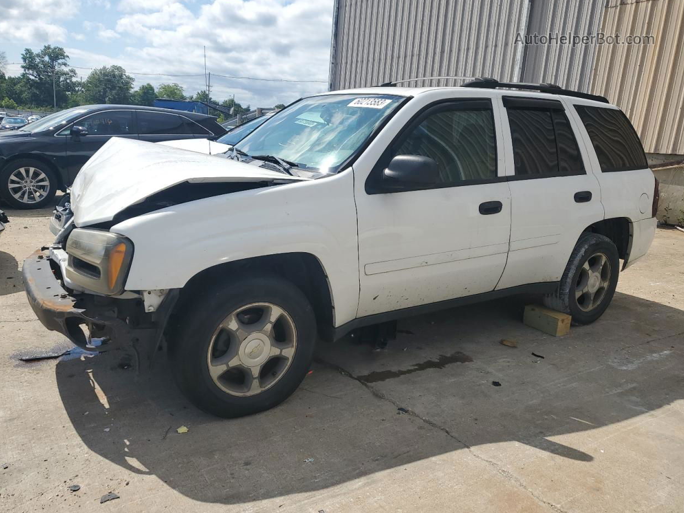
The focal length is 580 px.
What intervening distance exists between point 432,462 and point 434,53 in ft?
39.6

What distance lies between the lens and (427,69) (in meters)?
13.6

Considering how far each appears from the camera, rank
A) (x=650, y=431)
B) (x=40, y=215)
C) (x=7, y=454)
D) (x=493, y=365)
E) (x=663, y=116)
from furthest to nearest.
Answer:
(x=663, y=116), (x=40, y=215), (x=493, y=365), (x=650, y=431), (x=7, y=454)

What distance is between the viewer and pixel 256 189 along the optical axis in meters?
3.08

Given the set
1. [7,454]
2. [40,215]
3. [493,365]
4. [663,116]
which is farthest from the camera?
[663,116]

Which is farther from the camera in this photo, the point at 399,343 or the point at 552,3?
the point at 552,3

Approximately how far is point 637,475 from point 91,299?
2978mm

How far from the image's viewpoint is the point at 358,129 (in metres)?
3.65

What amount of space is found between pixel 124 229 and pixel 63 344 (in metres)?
1.78

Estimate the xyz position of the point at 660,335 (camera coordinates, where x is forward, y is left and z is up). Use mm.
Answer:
(4979, -2738, -679)

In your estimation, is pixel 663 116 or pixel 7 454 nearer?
pixel 7 454

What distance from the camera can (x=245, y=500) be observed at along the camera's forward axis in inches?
100

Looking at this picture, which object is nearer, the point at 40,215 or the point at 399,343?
the point at 399,343

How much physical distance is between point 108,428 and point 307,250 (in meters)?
1.41

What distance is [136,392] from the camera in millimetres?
3450

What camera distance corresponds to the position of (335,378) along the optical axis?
3800mm

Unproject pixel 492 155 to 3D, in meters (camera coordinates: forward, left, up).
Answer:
(4.04, -1.05, 0.70)

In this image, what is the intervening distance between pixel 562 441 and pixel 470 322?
1877mm

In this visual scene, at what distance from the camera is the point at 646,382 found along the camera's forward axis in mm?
4055

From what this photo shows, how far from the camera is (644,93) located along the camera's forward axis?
33.5ft

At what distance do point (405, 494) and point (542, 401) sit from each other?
1418 millimetres

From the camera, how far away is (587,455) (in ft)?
10.0

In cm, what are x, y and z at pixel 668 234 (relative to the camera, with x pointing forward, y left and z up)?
(942, -531, 35)
